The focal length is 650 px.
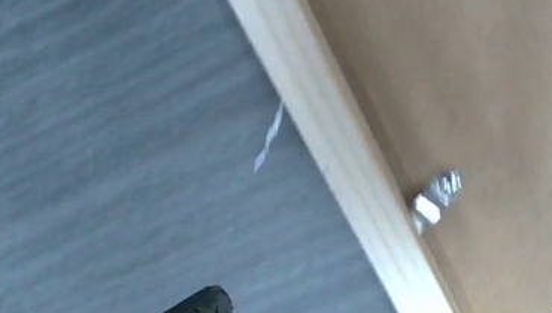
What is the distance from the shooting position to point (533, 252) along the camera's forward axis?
0.185m

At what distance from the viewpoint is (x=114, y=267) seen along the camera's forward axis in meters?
0.212

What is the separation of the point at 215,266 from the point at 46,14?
0.083 m

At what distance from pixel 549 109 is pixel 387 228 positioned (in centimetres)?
5.5

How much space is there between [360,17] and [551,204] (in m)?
0.077

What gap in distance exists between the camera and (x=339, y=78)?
169 millimetres

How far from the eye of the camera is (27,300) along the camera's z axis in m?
0.222

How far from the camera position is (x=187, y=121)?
0.189 meters

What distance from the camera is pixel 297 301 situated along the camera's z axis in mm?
206

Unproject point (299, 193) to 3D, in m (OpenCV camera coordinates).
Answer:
(0.007, 0.011, 0.192)

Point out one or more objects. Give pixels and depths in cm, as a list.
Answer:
- moulding [340, 161]: 17.0 cm

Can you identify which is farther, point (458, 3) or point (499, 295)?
point (499, 295)

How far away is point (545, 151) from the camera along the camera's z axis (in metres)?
0.173

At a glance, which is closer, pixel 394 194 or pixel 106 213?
pixel 394 194

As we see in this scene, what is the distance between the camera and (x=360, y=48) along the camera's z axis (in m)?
0.172

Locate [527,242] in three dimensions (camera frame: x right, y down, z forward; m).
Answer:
(0.076, 0.025, 0.184)

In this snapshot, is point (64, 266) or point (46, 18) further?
point (64, 266)

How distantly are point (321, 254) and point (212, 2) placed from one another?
0.256 ft
